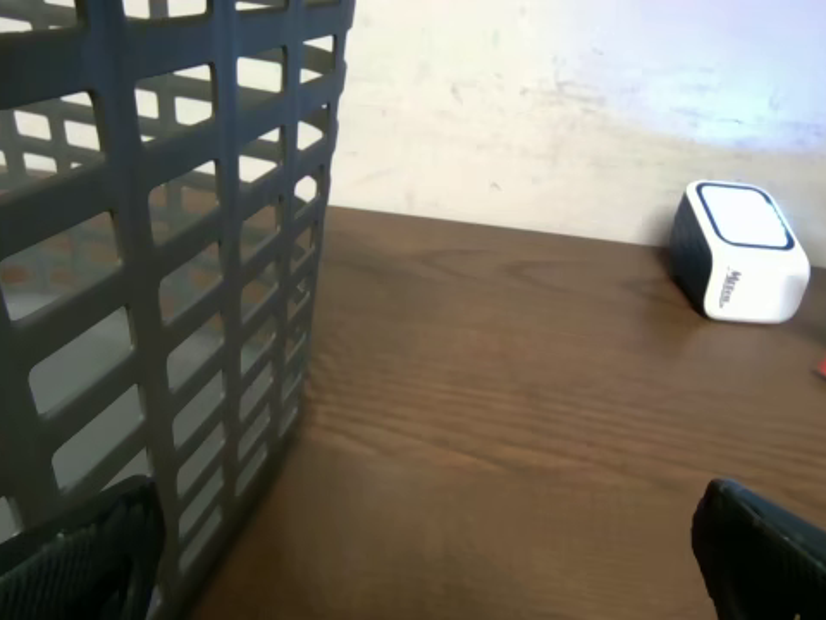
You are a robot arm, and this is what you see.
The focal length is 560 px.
<question>sideways move needed to align with the white barcode scanner (centimetres)?</question>
<answer>25.9cm right.</answer>
<question>At what distance from the camera does the white barcode scanner appear (centimetres)?</question>
<answer>45.3cm.</answer>
